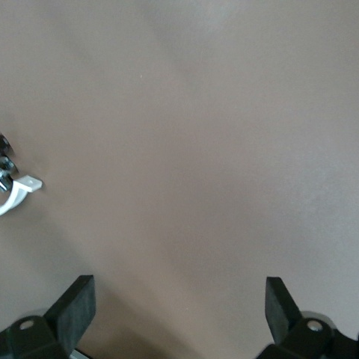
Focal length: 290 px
Question: please estimate depth for the clip near (7, 205)
Round it.
Answer: Approximately 16 in.

Question: What's the straight distance from the clip near (7, 205) over to the spot at (165, 256)? Round it.
Answer: Approximately 9 in.

Question: What is the depth separation between the spot at (275, 134) and the spot at (7, 203), the farther of the two? Round it.
Answer: Approximately 3 in.

Question: Is the spot at (165, 256) nearer the camera than the spot at (265, 100), or is it the reverse?
Answer: The spot at (265, 100).

Question: Which of the spot at (116, 215) and the spot at (238, 91) is at the greater distance from the camera?
Answer: The spot at (116, 215).

Question: What's the camera's distance to the spot at (74, 16)? Round it.
Answer: Approximately 13 in.

Question: The spot at (74, 16) to the spot at (265, 100), how far? Round it.
Answer: Approximately 9 in.

